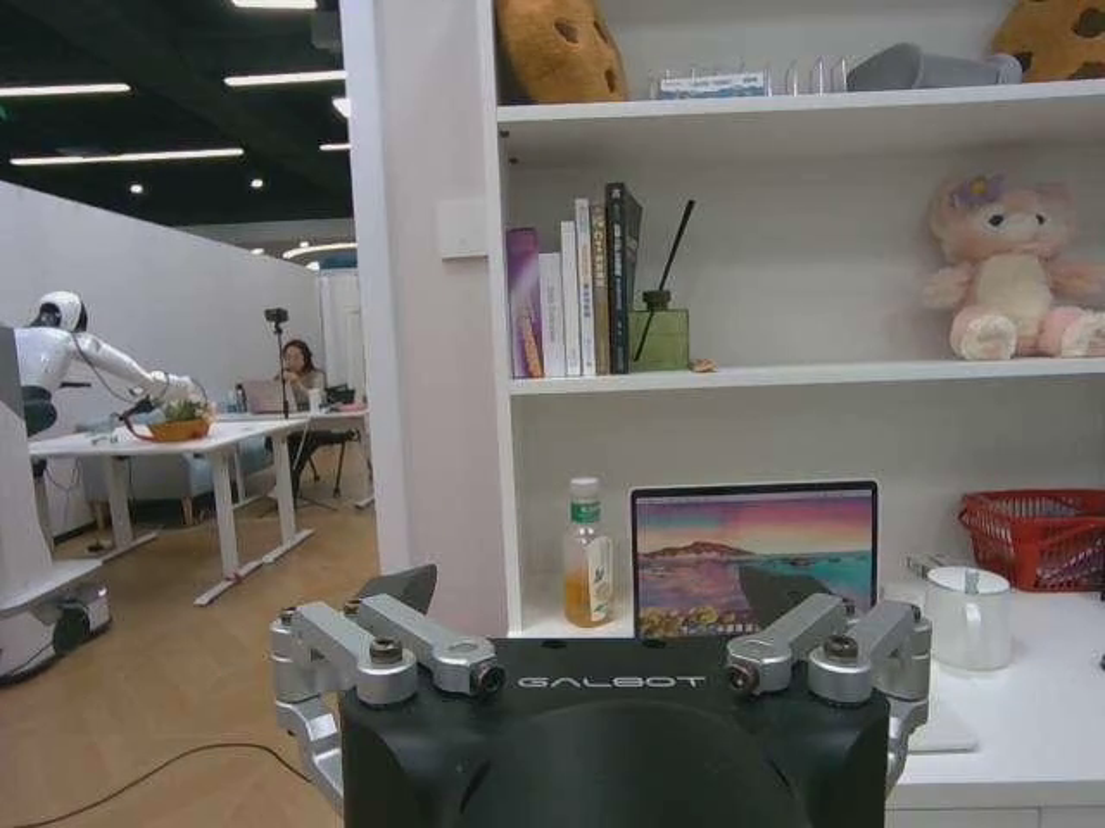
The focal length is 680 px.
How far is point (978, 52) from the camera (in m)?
1.046
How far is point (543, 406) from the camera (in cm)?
113.7
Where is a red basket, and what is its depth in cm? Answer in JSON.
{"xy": [1033, 535], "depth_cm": 96.5}
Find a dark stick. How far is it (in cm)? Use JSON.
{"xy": [688, 207], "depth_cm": 99.1}
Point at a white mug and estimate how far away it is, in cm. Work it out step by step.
Location: (969, 599)
Edge pixels: (968, 568), (968, 668)
Size in pixels = 668 − 568 = 100 px
Actual size ≈ 11.5 cm
Depth = focal length × actual size / size in pixels = 680 × 11.5 / 100 = 78.2 cm
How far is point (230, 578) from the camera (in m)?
3.348
